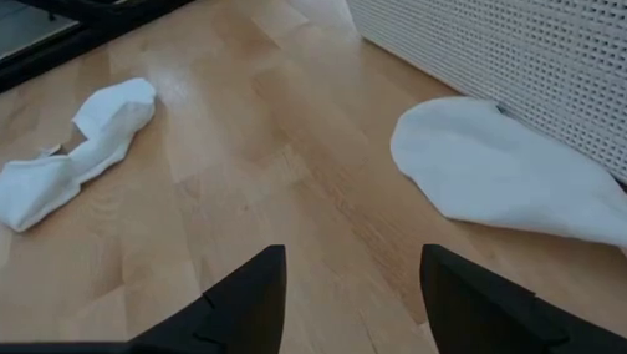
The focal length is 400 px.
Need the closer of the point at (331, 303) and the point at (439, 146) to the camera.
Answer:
The point at (331, 303).
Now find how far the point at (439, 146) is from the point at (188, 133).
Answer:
20.0 centimeters.
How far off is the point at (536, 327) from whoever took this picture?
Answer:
6.3 centimeters.
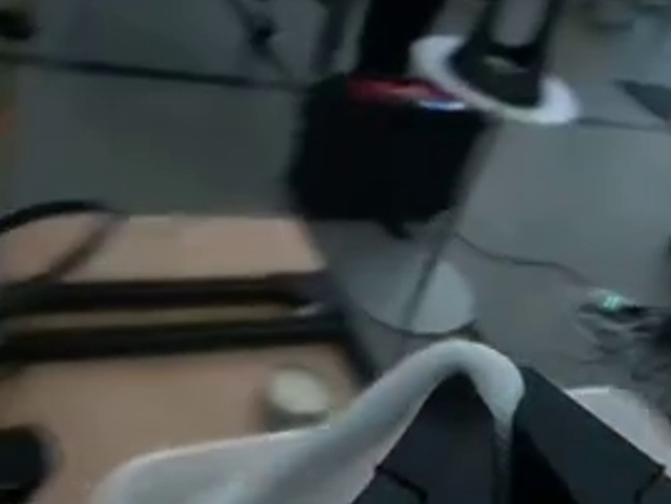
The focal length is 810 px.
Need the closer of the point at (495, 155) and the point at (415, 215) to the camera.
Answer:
The point at (415, 215).
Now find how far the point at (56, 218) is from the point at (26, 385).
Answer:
19.1 centimeters.
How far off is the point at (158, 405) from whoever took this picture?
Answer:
62.9 centimeters.
